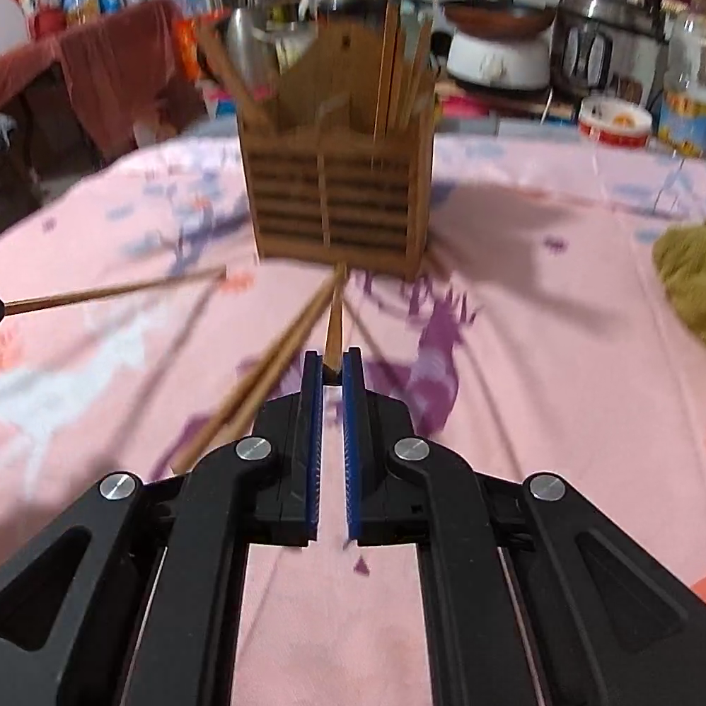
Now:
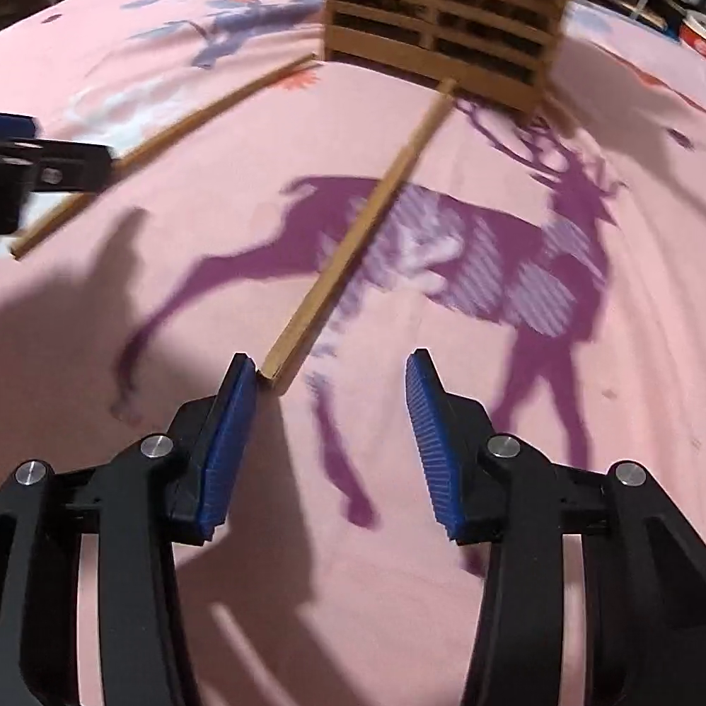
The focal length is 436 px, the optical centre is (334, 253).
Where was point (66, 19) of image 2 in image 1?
[61, 226]
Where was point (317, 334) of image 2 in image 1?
hidden
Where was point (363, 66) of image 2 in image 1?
[285, 263]
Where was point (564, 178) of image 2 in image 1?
[430, 321]
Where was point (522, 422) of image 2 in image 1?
hidden
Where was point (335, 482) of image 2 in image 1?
hidden
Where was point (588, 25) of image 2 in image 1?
[485, 156]
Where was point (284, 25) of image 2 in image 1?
[230, 232]
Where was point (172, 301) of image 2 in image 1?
[176, 443]
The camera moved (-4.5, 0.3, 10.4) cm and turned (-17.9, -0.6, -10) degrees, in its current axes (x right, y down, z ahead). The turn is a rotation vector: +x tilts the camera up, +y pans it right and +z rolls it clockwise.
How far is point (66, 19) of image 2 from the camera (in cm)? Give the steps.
Match in image 1: (61, 226)
Lens distortion: too large to triangulate
Depth ≈ 34.4 cm
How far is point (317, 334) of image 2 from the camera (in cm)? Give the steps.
Match in image 1: hidden, so can't triangulate
Depth ≈ 13.9 cm
